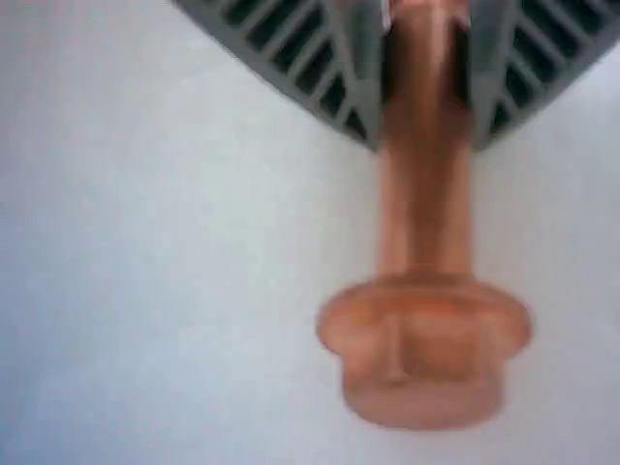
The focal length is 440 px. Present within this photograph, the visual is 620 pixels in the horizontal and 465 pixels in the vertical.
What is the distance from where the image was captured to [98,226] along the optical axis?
123 mm

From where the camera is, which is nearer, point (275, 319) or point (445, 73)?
point (445, 73)

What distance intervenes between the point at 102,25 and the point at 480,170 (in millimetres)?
101

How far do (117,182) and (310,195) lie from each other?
51 millimetres

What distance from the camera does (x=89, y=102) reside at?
10.8cm

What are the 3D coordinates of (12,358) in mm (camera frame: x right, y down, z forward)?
(-97, 41, 143)

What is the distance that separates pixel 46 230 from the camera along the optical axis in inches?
4.87

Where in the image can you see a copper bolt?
(423, 350)

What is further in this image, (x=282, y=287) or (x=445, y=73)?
(x=282, y=287)

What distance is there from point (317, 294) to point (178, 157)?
57 millimetres

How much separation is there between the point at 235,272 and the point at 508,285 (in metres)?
0.083

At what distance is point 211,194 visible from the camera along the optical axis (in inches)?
4.69

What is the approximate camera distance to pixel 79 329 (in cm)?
13.9

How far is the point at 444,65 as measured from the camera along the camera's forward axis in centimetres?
8.3

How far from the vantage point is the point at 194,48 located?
104 mm

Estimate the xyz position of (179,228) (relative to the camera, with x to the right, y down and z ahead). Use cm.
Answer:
(-3.6, -0.1, 12.3)

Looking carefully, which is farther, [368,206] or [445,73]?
[368,206]

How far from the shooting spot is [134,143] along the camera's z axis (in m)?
0.113
